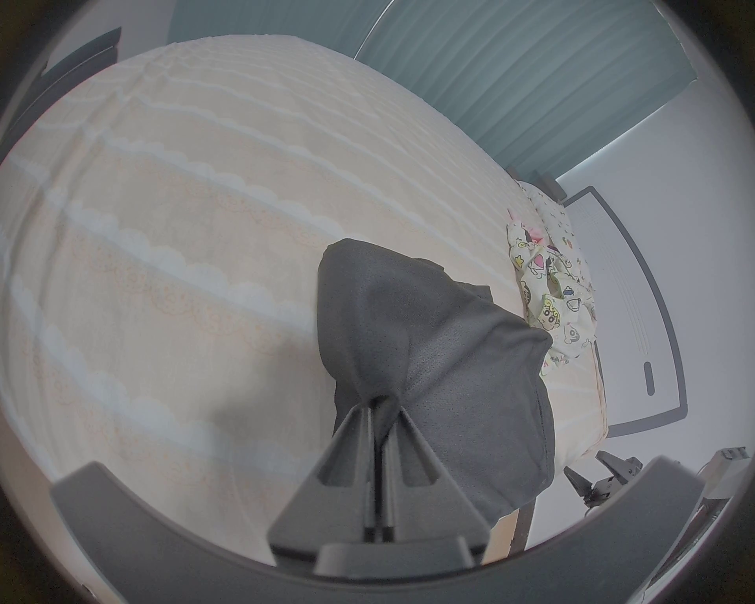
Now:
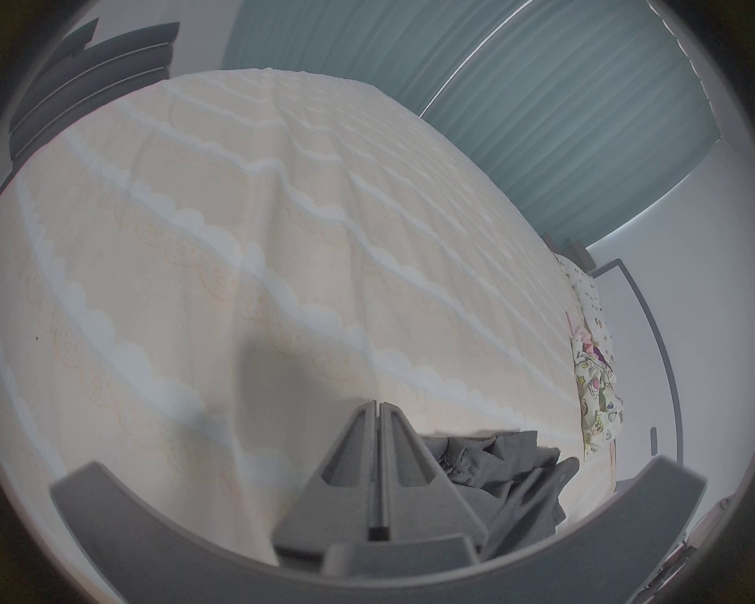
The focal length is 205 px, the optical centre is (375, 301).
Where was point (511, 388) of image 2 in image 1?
[257, 166]
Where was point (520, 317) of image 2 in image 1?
[345, 141]
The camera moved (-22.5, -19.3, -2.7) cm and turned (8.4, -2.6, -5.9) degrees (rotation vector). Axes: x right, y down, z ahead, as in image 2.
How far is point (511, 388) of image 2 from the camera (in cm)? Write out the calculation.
In image 1: (257, 166)
Lens distortion: too large to triangulate
Depth ≈ 18.4 cm
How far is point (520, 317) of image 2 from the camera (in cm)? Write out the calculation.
In image 1: (345, 141)
Lens distortion: too large to triangulate
Depth ≈ 26.8 cm
